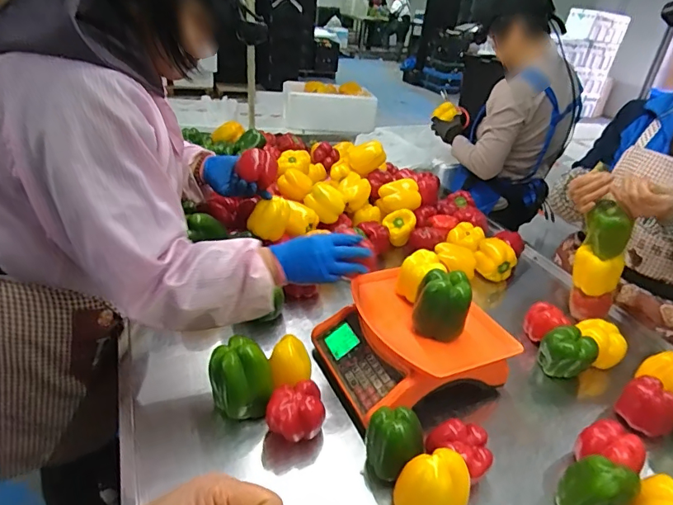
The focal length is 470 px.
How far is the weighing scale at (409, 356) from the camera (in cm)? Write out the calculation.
Opposite edges: (337, 396), (514, 337)
Real size: about 34.0 cm
Apparent size = sqrt((514 - 337)^2 + (396 - 337)^2) = 187 px
Depth = focal length * real size / apparent size = 470 * 34.0 / 187 = 85.5 cm
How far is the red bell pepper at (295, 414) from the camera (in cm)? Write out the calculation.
Opposite edges: (298, 381), (298, 442)
Real size: about 9.4 cm
Apparent size = 442 - 381 = 61 px
Depth = focal length * real size / apparent size = 470 * 9.4 / 61 = 72.4 cm
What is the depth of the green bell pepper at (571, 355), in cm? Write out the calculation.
Opposite edges: (538, 351), (599, 351)
Real size: about 11.9 cm
Apparent size = 599 - 538 = 61 px
Depth = focal length * real size / apparent size = 470 * 11.9 / 61 = 91.7 cm
